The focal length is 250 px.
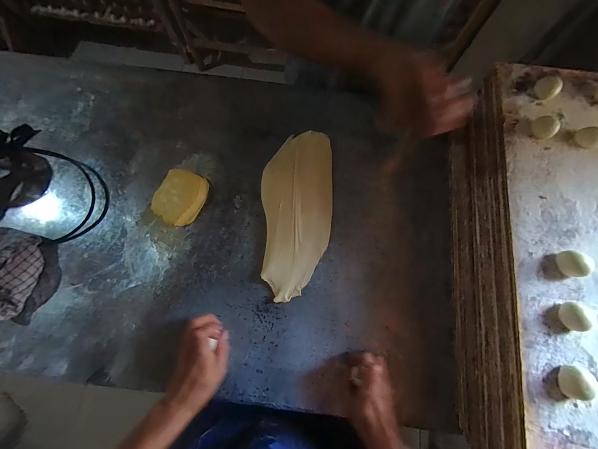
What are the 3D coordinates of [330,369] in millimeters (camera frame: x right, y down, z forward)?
(53, 242, 421)

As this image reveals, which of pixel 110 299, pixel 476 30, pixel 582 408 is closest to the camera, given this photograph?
pixel 582 408

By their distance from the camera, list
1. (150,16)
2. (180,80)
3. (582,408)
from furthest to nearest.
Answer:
1. (150,16)
2. (180,80)
3. (582,408)

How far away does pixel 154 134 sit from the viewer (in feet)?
1.746

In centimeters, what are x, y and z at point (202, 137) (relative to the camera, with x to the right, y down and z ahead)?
(-20.9, -18.7, 54.3)

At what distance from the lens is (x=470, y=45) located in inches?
53.34

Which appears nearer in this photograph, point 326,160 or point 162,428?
point 162,428

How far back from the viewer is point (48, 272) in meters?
0.463

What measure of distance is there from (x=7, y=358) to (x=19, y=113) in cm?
49.9

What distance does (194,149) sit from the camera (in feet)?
1.754

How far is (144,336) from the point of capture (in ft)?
1.407

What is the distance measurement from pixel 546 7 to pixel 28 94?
5.231ft

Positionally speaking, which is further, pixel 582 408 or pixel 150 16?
pixel 150 16

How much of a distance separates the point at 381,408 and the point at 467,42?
1778mm

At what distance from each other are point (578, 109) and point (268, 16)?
521 mm

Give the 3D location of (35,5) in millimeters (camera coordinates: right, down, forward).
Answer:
(-1657, -1375, 1586)

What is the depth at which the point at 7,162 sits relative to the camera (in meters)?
0.525

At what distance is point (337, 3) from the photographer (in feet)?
1.358

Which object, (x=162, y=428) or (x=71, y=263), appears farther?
(x=71, y=263)

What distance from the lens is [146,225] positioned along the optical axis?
1.586 ft

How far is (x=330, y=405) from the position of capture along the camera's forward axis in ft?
1.326

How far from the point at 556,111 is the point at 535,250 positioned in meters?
0.242

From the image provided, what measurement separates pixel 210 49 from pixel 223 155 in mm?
1609
